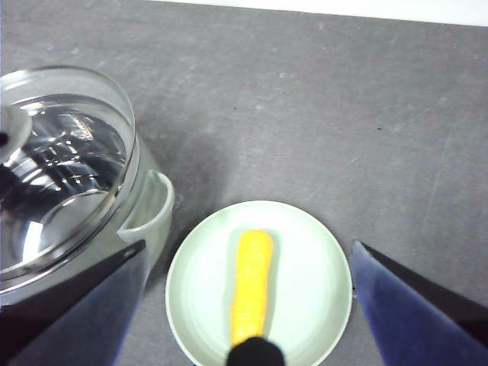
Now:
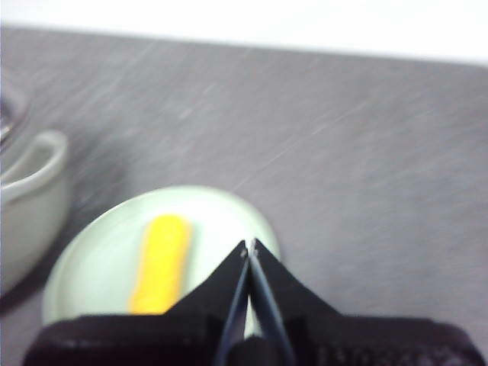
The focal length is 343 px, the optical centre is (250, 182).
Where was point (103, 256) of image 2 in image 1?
[200, 260]
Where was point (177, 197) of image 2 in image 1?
[259, 209]
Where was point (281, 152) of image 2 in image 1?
[355, 156]
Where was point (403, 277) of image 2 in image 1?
hidden
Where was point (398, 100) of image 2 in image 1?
[485, 92]
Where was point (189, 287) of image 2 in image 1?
[272, 295]
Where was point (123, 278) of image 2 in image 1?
[218, 282]
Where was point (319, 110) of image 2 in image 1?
[397, 104]
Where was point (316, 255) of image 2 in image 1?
hidden
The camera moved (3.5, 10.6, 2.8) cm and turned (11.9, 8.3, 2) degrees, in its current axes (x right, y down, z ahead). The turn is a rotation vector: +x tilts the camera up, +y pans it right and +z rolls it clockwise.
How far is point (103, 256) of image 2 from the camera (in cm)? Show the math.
In image 1: (200, 260)
Lens distortion: small
Without the rotation = (200, 260) rotated by (-11.9, -8.3, -2) degrees = (146, 347)
Disparity in y = 347 − 256 = 91 px
Pixels from centre = 347 − 182 = 165 px
Depth = (focal length × move down − pixels from centre × move ahead) / disparity = (343 × 10.6 − 165 × 2.8) / 91 = (3635.8 − 462) / 91 = 3173.8 / 91 = 34.9 cm
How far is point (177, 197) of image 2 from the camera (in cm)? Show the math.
In image 1: (259, 209)
Lens distortion: small
Without the rotation = (259, 209) rotated by (-11.9, -8.3, -2) degrees = (211, 284)
Disparity in y = 284 − 197 = 87 px
Pixels from centre = 284 − 182 = 102 px
Depth = (focal length × move down − pixels from centre × move ahead) / disparity = (343 × 10.6 − 102 × 2.8) / 87 = (3635.8 − 285.6) / 87 = 3350.2 / 87 = 38.5 cm
